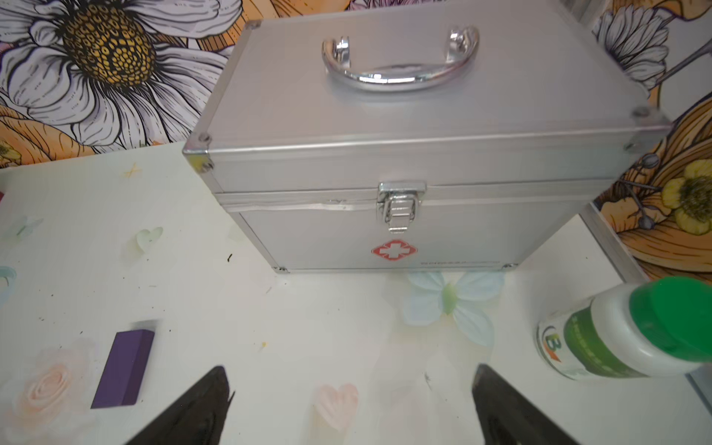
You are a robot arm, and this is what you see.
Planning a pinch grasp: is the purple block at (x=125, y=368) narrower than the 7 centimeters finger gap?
Yes
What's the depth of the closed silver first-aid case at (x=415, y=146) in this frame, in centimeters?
About 14.2 centimeters from the camera.
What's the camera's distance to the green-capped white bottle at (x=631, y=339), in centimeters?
Its depth is about 14.2 centimeters.
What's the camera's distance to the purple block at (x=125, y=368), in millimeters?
The camera is 234 millimeters from the purple block at (x=125, y=368).
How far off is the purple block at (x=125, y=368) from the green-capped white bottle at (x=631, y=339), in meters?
Around 0.388 meters, point to point.
